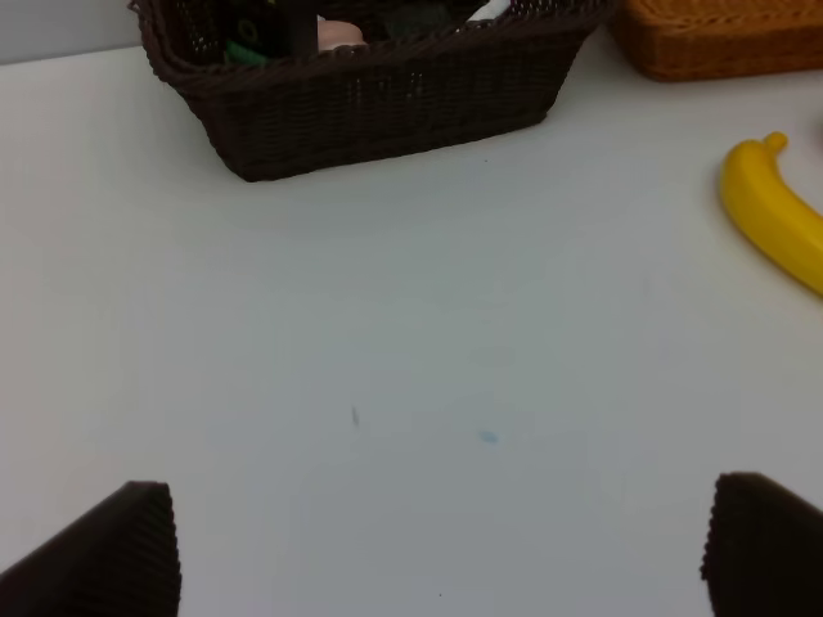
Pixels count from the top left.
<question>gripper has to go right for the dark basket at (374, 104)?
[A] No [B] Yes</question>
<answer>A</answer>
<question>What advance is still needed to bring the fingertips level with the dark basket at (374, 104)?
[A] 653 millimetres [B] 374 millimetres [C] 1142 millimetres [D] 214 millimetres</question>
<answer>B</answer>
